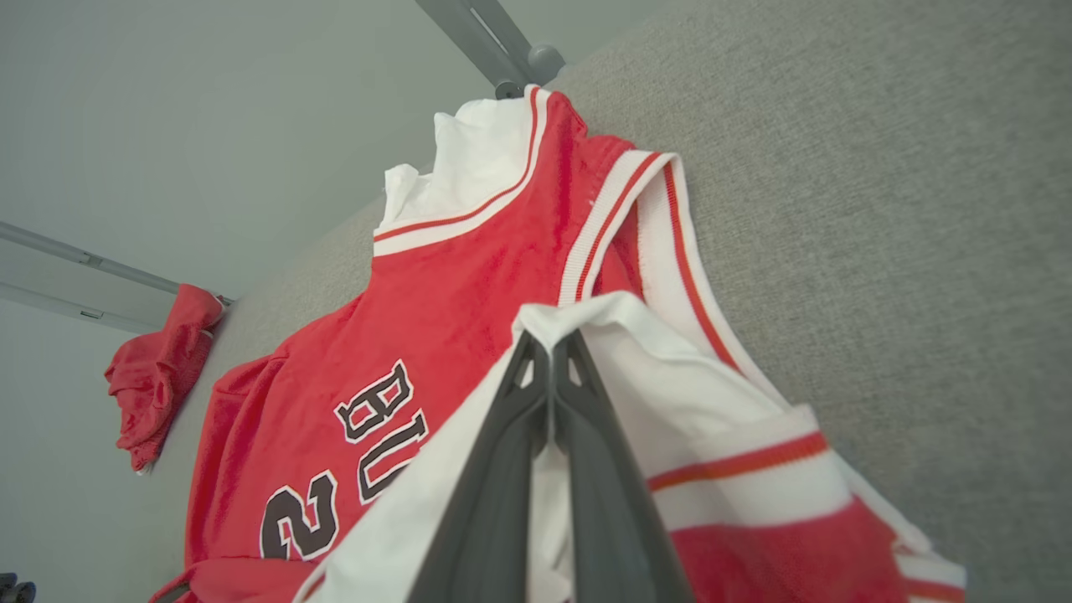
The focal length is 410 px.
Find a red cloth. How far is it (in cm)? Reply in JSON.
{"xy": [157, 361], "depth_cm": 43.3}
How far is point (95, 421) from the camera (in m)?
0.824
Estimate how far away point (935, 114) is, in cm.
12.1
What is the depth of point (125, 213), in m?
0.776
